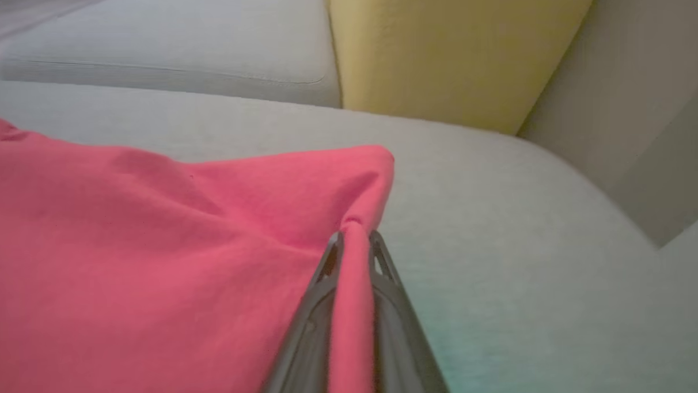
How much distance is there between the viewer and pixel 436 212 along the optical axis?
0.205 m

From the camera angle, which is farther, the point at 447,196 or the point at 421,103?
the point at 421,103

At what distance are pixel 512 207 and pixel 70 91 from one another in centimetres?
42.8

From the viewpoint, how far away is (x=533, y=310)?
0.512 feet

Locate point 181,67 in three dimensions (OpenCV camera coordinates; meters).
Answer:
(-0.259, -0.199, 0.451)

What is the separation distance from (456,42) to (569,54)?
0.197 m

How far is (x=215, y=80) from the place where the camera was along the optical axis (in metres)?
0.457

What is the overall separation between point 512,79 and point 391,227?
38.6 cm

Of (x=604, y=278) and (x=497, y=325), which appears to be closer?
(x=497, y=325)

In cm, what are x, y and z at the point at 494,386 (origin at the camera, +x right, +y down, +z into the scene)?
(6.8, 8.8, 12.2)

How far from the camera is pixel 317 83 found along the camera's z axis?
1.670 feet

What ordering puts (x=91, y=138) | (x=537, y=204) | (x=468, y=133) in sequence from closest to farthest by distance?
1. (x=91, y=138)
2. (x=537, y=204)
3. (x=468, y=133)

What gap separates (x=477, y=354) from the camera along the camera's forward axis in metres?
0.132

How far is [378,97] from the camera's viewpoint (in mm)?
452

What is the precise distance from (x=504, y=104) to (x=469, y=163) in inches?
10.16

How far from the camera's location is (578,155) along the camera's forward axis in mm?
417

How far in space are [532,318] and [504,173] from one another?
6.20 inches

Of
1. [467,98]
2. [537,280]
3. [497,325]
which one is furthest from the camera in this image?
[467,98]

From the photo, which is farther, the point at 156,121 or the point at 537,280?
the point at 156,121

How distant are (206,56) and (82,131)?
30.4 centimetres

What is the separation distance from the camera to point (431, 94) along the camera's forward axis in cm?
43.9

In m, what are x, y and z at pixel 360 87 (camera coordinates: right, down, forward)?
(0.018, -0.176, 0.475)

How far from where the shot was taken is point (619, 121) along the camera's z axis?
0.363 meters
